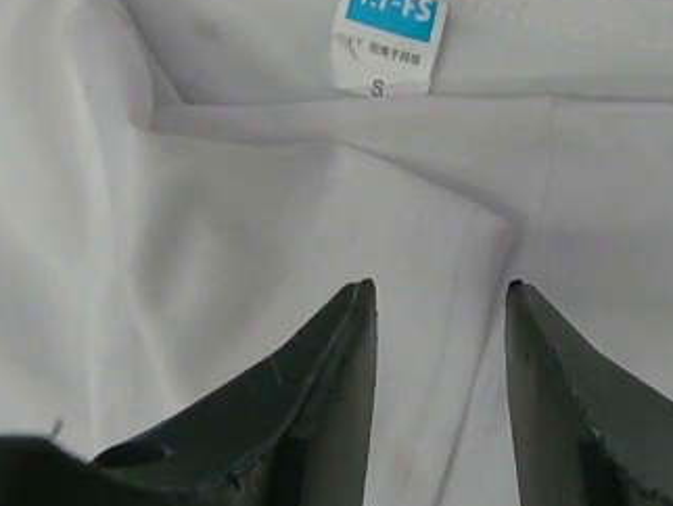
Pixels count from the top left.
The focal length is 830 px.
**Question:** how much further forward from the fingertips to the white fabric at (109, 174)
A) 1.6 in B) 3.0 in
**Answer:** A

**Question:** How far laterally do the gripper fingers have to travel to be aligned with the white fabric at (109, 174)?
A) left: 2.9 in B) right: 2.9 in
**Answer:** A

